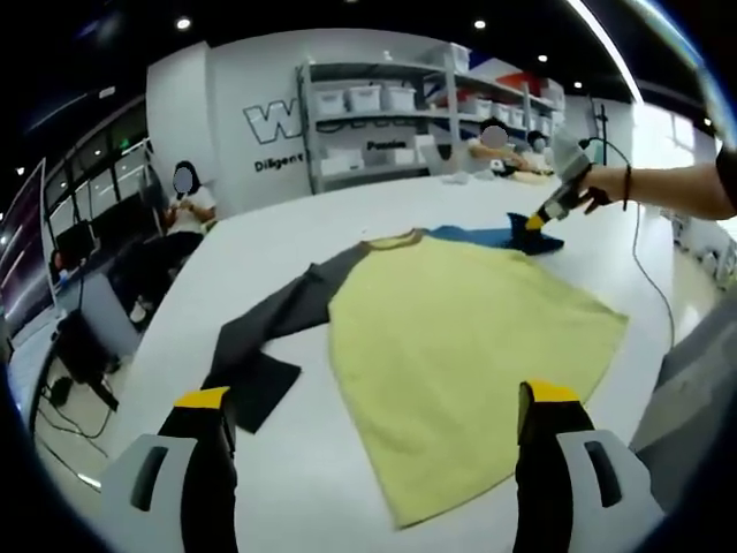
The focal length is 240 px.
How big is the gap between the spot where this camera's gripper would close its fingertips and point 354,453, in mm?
95

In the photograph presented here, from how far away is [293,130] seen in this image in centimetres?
218.9

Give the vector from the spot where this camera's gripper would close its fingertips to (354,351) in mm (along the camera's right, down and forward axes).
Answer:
(-18, 30, 124)

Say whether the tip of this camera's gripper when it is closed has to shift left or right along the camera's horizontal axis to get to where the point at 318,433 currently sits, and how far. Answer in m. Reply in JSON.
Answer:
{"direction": "left", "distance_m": 0.044}

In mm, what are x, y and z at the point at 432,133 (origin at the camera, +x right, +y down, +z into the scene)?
(782, -1891, 2796)

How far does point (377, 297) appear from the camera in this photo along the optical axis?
0.325m

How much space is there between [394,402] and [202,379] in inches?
8.78

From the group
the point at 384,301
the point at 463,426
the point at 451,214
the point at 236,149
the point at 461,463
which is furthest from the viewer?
the point at 236,149

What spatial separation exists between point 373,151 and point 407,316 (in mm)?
2794

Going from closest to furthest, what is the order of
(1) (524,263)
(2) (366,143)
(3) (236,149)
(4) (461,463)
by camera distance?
(4) (461,463)
(1) (524,263)
(3) (236,149)
(2) (366,143)

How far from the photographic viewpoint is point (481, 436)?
0.150 meters

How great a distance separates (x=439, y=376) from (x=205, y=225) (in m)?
1.941

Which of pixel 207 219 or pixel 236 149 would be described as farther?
pixel 236 149

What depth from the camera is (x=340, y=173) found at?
79.47 inches

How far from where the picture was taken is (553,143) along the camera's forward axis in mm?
257

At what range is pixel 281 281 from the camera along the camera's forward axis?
396 mm

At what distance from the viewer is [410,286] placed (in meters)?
0.341

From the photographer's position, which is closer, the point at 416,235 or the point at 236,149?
the point at 416,235

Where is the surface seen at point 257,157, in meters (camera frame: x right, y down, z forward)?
(-1.221, -1.244, 2.154)

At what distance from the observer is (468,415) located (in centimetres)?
17.0

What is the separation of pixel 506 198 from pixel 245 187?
2.443 m

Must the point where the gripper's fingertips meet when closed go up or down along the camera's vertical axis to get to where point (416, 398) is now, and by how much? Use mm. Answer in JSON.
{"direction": "down", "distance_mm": 57}

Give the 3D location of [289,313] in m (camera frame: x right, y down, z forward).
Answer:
(-0.112, 0.051, 0.311)

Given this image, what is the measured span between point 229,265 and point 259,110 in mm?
2400

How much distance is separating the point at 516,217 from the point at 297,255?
445 millimetres

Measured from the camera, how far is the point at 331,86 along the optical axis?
2.090 meters

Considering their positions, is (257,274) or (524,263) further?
(257,274)
